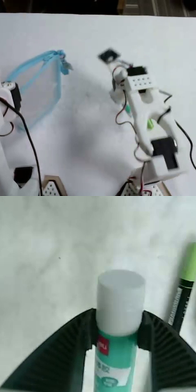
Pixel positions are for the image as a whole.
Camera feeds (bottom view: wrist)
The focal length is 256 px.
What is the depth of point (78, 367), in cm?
10.0
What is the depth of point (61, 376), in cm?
9.0
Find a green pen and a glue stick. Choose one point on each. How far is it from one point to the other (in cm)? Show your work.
Green pen: pixel (185, 284), depth ≈ 18.5 cm
Glue stick: pixel (121, 297), depth ≈ 11.7 cm
Difference in the image plane ≈ 4.5 cm
Depth difference = 18.5 - 11.7 = 6.8 cm
Distance = sqrt(difference in the image plane^2 + depth difference^2) = sqrt(4.5^2 + 6.8^2) = 8.2 cm
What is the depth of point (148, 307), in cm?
19.1
